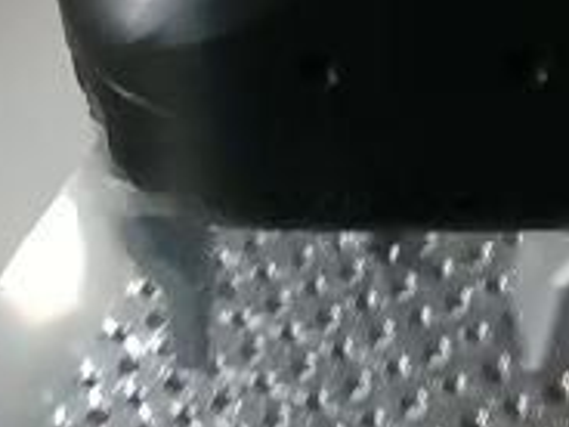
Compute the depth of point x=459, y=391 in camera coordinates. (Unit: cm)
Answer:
29.3 cm
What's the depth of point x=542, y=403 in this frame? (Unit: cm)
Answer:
28.5 cm
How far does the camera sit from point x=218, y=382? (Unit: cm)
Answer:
31.7 cm
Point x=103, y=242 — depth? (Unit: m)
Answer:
0.367 m
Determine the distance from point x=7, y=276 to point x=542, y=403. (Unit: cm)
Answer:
20.7 cm
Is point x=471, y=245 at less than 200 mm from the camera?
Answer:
No
